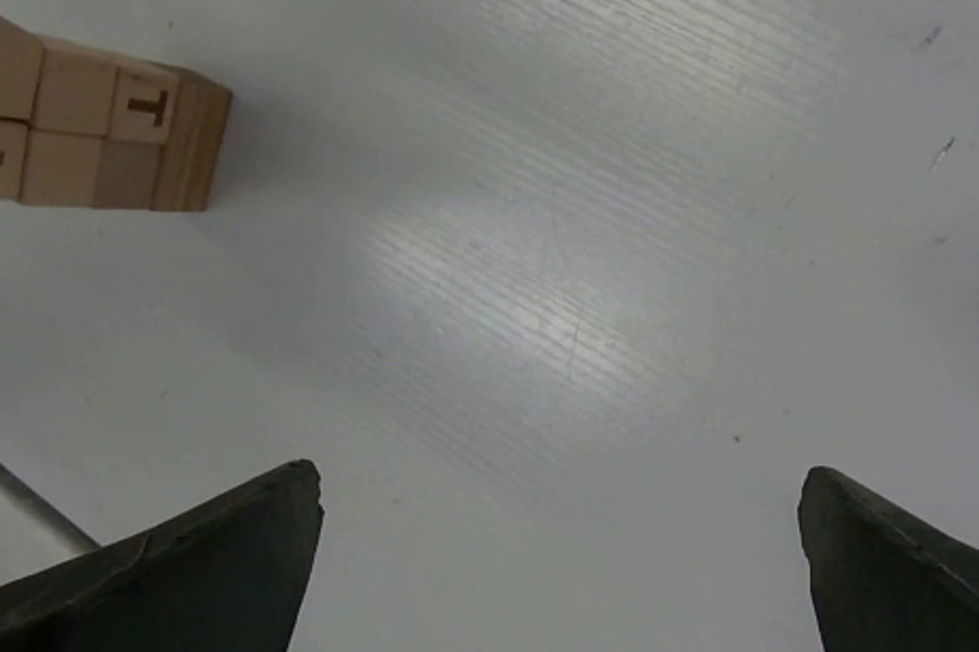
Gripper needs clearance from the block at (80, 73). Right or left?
Right.
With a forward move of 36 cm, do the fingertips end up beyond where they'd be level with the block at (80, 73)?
Yep.
